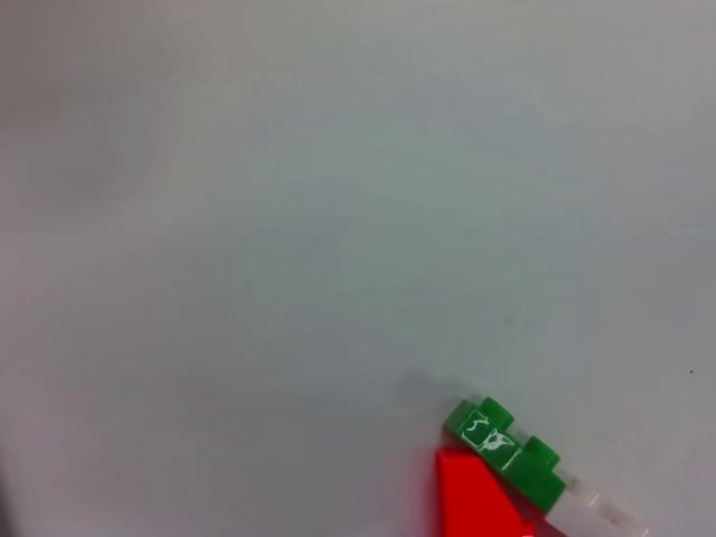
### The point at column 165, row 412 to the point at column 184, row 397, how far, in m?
roughly 0.006 metres

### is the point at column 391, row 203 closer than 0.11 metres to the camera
nope

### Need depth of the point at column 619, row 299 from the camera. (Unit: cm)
roughly 18.7 centimetres

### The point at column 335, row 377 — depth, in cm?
roughly 18.6 centimetres

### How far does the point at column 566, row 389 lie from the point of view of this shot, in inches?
roughly 7.3 inches

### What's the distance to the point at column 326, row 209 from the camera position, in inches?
roughly 7.5 inches

